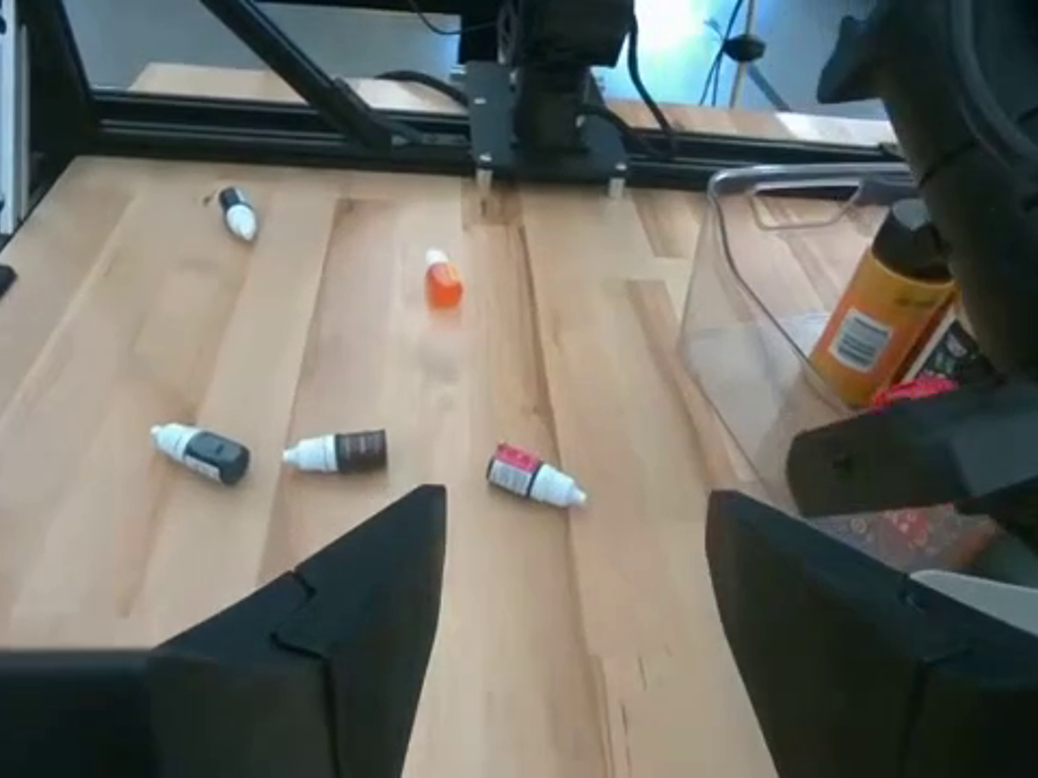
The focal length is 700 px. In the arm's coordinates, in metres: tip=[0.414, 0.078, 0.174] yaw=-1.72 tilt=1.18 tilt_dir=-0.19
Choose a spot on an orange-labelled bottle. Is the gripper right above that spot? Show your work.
Orange-labelled bottle: pixel (440, 277)
Spot straight below the gripper: below the image
Offset right in the image ~ -0.048 m
Offset up in the image ~ 0.301 m
Image right, in the arm's axes = (cos(yaw), sin(yaw)) = (cos(-1.72), sin(-1.72)) = (-0.149, -0.989)
Image up, in the arm's axes = (-sin(yaw), cos(yaw)) = (0.989, -0.149)
Move = offset right * image right + offset up * image up = -0.048 * (-0.149, -0.989) + 0.301 * (0.989, -0.149) = (0.305, 0.003) m
Goal = tip + move = (0.414, 0.078) + (0.305, 0.003) = (0.719, 0.081) m
Distance to move = sqrt(0.305**2 + 0.003**2) = 0.305 m
Lined up (within 0.02 m)? 0.305 >= 0.02, so no
